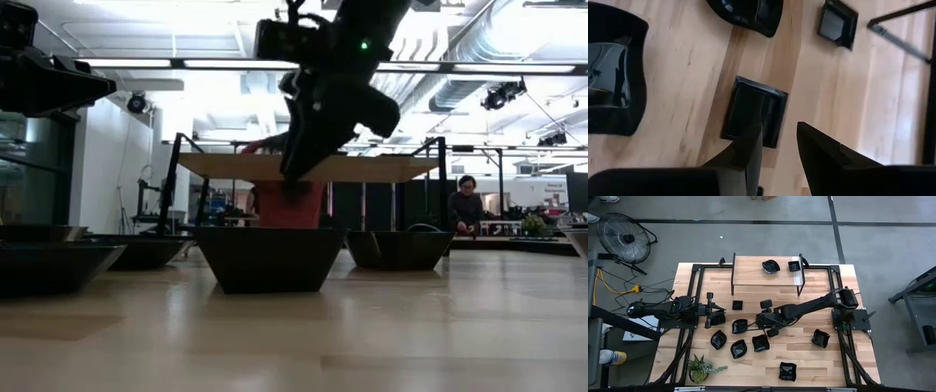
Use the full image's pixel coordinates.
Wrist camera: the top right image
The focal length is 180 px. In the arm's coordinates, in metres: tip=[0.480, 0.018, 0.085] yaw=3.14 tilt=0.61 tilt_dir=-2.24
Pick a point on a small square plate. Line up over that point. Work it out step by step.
Small square plate: pixel (753, 111)
Where the gripper would land: (742, 123)
Error right in the image ≈ 0.012 m
Error up in the image ≈ 0.013 m
Image right, in the arm's axes = (cos(yaw), sin(yaw)) = (cos(3.14), sin(3.14)) = (-1.000, 0.002)
Image up, in the arm's axes = (-sin(yaw), cos(yaw)) = (-0.002, -1.000)
Move = error right * image right + error up * image up = 0.012 * (-1.000, 0.002) + 0.013 * (-0.002, -1.000) = (-0.012, -0.013) m
Goal = tip + move = (0.480, 0.018) + (-0.012, -0.013) = (0.468, 0.005) m
Length of the move = sqrt((-0.012)^2 + (-0.013)^2) = 0.018 m
Lined up before the move (within 0.02 m)? 0.018 < 0.02, so yes
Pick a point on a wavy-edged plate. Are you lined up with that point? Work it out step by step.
Wavy-edged plate: pixel (612, 76)
Where the gripper would land: (742, 123)
Error right in the image ≈ -0.110 m
Error up in the image ≈ 0.039 m
Image right, in the arm's axes = (cos(yaw), sin(yaw)) = (cos(3.14), sin(3.14)) = (-1.000, 0.002)
Image up, in the arm's axes = (-sin(yaw), cos(yaw)) = (-0.002, -1.000)
Move = error right * image right + error up * image up = -0.110 * (-1.000, 0.002) + 0.039 * (-0.002, -1.000) = (0.110, -0.039) m
Goal = tip + move = (0.480, 0.018) + (0.110, -0.039) = (0.590, -0.021) m
Length of the move = sqrt(0.110^2 + (-0.039)^2) = 0.117 m
Lined up (within 0.02 m)? 0.117 >= 0.02, so no
